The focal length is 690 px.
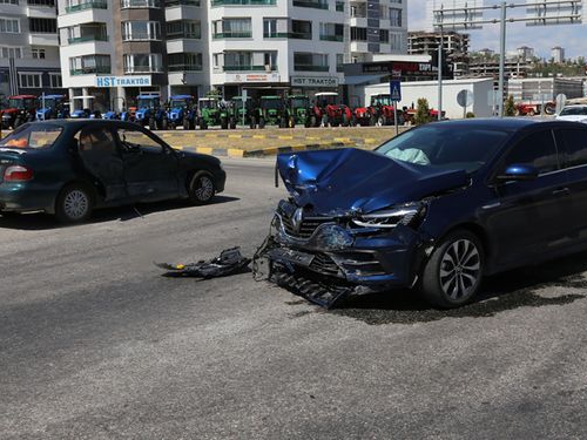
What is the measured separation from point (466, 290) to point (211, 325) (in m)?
2.11

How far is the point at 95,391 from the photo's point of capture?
4217mm

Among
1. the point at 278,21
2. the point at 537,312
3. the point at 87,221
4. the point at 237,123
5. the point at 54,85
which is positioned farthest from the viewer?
the point at 54,85

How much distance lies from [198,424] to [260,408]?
14.3 inches

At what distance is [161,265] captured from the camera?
7.23 metres

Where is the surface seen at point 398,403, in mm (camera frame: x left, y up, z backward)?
(-600, -1045, -3938)

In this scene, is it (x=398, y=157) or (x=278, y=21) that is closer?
(x=398, y=157)

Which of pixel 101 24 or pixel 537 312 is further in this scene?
pixel 101 24

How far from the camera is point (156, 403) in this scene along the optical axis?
4015 millimetres

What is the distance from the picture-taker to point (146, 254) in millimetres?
8333

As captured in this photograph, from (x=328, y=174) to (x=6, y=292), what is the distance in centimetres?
331

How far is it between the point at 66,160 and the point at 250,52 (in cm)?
5753

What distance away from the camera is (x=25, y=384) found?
4.36 m

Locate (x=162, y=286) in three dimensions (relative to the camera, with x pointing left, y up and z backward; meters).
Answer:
(1.27, -0.65, -6.77)

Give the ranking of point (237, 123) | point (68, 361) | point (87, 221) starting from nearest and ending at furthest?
point (68, 361), point (87, 221), point (237, 123)

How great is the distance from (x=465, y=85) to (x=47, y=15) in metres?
47.6

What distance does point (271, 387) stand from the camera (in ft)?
13.7

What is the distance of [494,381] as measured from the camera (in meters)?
4.21

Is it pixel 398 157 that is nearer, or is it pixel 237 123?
pixel 398 157

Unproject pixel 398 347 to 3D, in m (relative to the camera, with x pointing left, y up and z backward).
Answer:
(-0.73, -0.89, -4.82)

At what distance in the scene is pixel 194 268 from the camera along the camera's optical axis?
715 centimetres

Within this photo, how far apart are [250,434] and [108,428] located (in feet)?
2.51

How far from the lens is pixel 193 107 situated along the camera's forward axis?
45.3 metres
